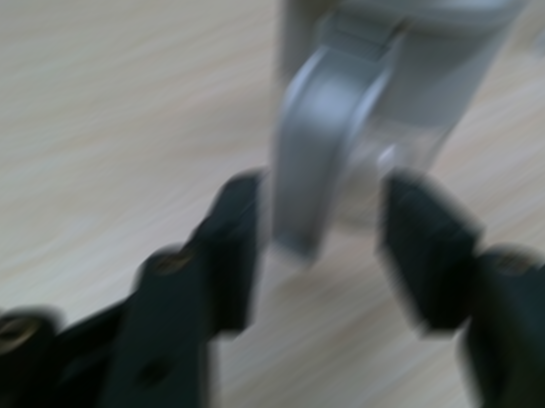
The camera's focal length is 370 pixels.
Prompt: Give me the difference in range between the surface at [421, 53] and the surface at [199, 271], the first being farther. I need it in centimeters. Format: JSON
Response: {"value_cm": 3.0}

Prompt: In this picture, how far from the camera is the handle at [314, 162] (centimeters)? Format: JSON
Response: {"value_cm": 11.1}

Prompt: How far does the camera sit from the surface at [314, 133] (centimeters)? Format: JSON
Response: {"value_cm": 10.7}

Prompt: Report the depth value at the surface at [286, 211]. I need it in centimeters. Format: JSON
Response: {"value_cm": 11.8}

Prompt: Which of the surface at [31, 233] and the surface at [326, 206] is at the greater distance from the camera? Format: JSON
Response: {"value": "surface at [31, 233]"}

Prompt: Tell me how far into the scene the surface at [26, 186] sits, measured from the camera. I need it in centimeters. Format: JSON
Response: {"value_cm": 19.1}

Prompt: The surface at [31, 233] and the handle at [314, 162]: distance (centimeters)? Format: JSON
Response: {"value_cm": 14.0}

